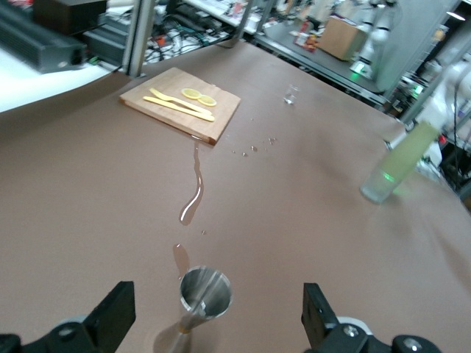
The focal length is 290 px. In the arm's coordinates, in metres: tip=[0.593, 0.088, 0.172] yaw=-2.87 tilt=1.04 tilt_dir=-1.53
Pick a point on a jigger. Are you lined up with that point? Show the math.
Jigger: pixel (206, 292)
Spot straight below the gripper: below the picture
Gap right in the picture ≈ 0.016 m
Gap up in the picture ≈ 0.053 m
Picture right, in the arm's axes = (cos(yaw), sin(yaw)) = (cos(-2.87), sin(-2.87)) = (-0.963, -0.268)
Picture up, in the arm's axes = (-sin(yaw), cos(yaw)) = (0.268, -0.963)
Move = gap right × picture right + gap up × picture up = 0.016 × (-0.963, -0.268) + 0.053 × (0.268, -0.963) = (-0.001, -0.055) m
Goal = tip + move = (0.593, 0.088) + (-0.001, -0.055) = (0.592, 0.033) m
Length of the move = √((-0.001)² + (-0.055)²) = 0.055 m
Lined up (within 0.02 m)? 0.055 ≥ 0.02, so no
